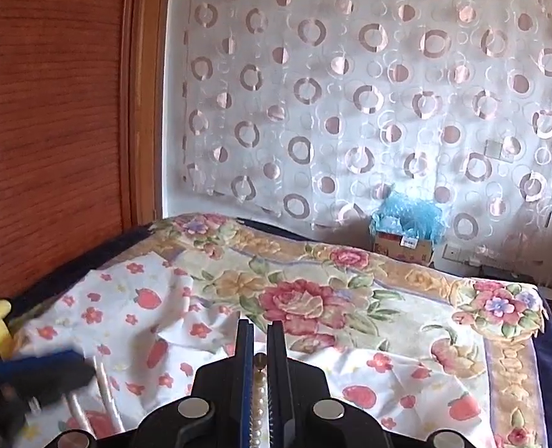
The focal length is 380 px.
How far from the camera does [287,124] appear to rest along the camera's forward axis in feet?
6.703

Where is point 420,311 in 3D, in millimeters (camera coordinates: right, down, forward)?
(447, 266, 1109)

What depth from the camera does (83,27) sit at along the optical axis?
3.123ft

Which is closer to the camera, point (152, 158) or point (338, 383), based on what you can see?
point (338, 383)

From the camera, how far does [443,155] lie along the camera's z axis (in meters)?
1.838

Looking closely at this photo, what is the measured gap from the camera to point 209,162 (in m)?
2.284

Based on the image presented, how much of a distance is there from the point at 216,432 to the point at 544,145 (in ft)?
6.785

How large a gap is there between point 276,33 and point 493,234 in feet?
5.151

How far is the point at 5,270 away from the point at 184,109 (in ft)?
5.206

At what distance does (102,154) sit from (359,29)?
54.15 inches

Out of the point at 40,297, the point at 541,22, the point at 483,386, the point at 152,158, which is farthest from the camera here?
the point at 152,158

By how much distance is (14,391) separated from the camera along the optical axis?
12.6cm

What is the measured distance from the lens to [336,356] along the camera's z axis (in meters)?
0.894

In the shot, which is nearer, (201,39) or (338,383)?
(338,383)

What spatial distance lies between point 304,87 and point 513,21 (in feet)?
3.854

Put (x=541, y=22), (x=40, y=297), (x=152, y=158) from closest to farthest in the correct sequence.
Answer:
(x=40, y=297) → (x=541, y=22) → (x=152, y=158)

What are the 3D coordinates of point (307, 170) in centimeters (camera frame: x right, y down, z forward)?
(17.2, -29.4, 209.8)

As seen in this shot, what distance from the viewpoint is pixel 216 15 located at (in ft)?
6.406

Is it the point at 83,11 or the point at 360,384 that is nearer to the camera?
the point at 360,384

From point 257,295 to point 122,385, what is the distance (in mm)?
524

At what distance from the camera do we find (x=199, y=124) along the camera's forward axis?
2221 millimetres

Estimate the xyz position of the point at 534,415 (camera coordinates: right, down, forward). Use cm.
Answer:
(64.0, 45.8, 69.3)

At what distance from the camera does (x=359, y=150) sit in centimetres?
196.9
